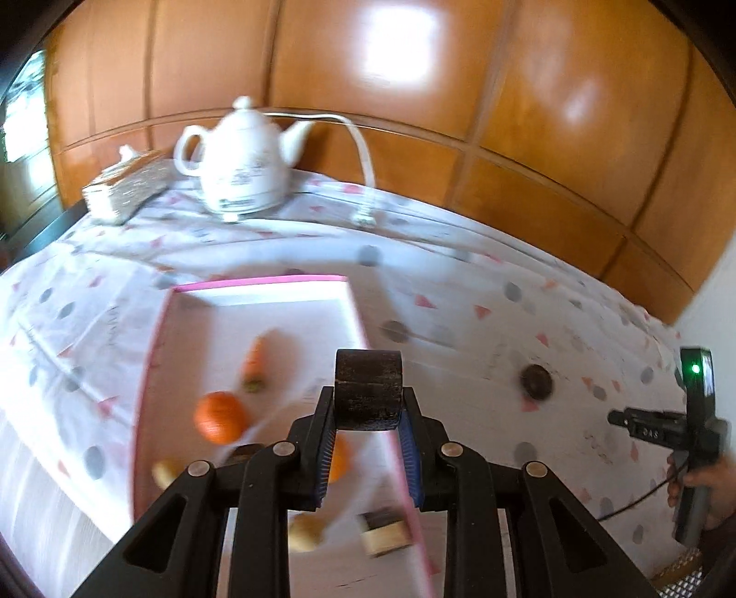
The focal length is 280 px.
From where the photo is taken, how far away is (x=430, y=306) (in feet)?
1.08

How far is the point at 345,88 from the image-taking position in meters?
0.36

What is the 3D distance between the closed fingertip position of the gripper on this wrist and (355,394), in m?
0.03

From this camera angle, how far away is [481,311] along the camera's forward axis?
0.35m

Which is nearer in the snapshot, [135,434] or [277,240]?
[135,434]

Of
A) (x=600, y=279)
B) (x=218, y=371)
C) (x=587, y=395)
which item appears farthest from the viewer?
(x=600, y=279)

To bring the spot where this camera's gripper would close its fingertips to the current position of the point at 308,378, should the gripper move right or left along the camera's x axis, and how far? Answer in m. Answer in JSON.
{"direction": "left", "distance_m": 0.049}

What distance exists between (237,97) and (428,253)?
1.618 ft

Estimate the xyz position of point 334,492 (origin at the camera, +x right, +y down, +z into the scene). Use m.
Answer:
(-0.022, 0.123, 0.174)

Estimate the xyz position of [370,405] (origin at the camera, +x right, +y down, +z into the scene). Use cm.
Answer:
(0.2, 3.2, 10.4)

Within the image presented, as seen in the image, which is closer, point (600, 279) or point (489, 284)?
point (489, 284)

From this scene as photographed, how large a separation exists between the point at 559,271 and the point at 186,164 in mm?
724

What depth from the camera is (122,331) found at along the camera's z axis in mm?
228

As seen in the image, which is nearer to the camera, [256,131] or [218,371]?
[218,371]

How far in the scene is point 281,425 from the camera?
0.665 feet

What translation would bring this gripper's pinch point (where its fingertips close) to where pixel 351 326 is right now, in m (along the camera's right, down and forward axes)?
(-0.013, -0.028, 0.137)

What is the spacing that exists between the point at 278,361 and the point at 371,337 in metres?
0.09

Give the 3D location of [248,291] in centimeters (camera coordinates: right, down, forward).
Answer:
(-12.0, -2.9, 27.1)

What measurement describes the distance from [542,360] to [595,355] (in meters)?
0.14

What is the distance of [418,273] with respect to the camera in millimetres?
365

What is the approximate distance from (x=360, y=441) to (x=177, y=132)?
746mm

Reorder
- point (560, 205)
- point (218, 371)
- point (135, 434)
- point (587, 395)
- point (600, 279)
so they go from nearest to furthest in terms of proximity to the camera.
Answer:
point (135, 434)
point (218, 371)
point (587, 395)
point (560, 205)
point (600, 279)

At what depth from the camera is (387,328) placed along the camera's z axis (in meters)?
0.29

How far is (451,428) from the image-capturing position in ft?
0.75

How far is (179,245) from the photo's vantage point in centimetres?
33.4

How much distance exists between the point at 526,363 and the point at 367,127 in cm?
44.4

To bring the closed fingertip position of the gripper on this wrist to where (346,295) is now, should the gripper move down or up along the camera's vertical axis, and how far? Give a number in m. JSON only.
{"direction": "up", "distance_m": 0.059}
